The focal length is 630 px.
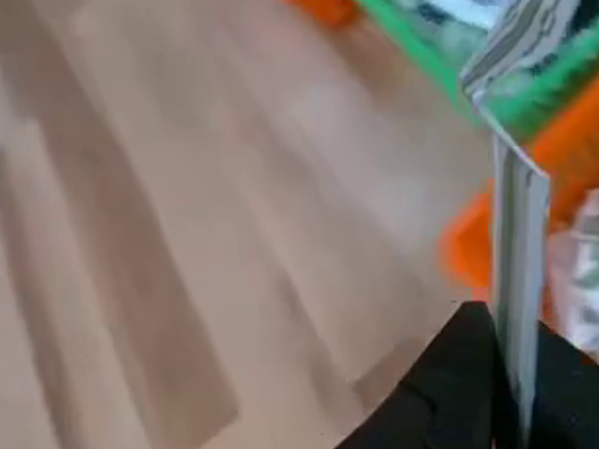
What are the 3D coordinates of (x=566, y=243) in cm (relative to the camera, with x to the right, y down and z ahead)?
(7.9, 0.6, 17.5)

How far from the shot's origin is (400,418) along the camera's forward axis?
0.065 metres

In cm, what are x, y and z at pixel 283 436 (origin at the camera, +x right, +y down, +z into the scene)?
(-0.5, 8.0, 24.7)

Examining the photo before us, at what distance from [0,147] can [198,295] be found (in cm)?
18.4

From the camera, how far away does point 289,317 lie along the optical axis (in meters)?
0.263

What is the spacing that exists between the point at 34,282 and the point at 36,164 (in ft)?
0.229

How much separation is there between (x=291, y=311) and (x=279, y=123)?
8.9cm

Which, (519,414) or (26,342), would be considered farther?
(26,342)

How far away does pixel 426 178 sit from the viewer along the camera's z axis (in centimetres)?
24.8

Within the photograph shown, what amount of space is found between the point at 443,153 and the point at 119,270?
6.54 inches

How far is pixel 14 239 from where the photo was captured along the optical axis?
1.216 ft

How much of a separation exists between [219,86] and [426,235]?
14.3 cm

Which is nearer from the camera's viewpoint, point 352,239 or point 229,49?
point 352,239

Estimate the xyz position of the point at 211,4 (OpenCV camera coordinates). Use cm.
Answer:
(-4.5, -11.7, 35.2)

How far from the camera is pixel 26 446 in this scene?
1.038 feet

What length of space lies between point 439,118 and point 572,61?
8.8 centimetres

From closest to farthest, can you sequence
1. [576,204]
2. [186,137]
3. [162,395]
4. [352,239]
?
[576,204], [352,239], [162,395], [186,137]

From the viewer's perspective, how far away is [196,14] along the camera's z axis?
356 mm

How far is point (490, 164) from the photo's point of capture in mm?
234

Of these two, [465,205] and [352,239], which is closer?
[465,205]

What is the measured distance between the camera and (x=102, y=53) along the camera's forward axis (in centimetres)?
38.6

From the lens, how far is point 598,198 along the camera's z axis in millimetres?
176

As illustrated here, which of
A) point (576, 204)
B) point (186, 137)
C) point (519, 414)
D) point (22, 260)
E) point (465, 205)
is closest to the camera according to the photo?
point (519, 414)
